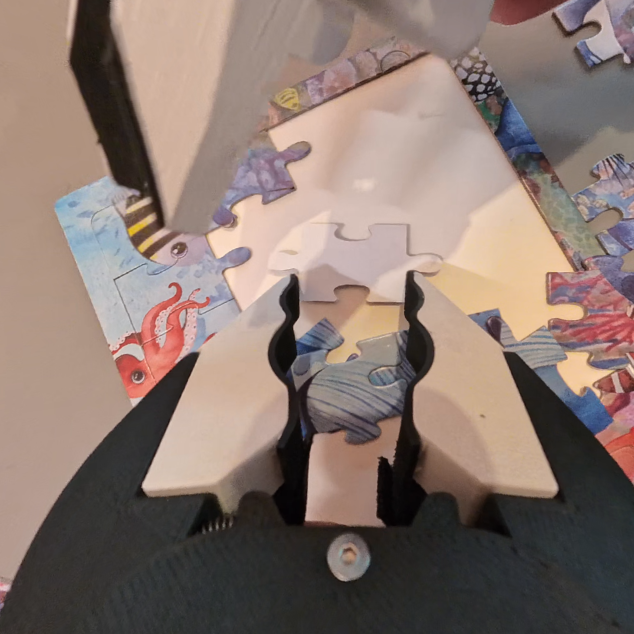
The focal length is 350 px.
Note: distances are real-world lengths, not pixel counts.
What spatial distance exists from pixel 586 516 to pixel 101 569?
0.076 meters

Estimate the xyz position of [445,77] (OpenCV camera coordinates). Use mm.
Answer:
(62, -114, 160)

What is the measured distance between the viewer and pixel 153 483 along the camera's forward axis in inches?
2.60

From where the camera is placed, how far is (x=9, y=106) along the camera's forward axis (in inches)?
7.54

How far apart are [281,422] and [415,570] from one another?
0.120ft

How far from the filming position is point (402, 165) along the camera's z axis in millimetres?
158

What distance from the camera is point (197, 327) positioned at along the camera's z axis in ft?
0.537

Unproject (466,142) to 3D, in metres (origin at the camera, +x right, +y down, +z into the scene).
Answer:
(0.070, -0.081, 0.155)

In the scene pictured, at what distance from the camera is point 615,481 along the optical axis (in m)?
0.057

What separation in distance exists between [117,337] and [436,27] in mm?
167

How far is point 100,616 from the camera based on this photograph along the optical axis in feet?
0.154

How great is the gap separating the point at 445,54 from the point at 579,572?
0.091 m

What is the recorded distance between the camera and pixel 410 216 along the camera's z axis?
155mm

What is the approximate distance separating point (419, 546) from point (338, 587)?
12mm

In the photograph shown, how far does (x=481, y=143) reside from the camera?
0.154m

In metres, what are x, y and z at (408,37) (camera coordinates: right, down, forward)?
(0.016, -0.049, 0.059)

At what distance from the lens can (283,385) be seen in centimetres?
8.3
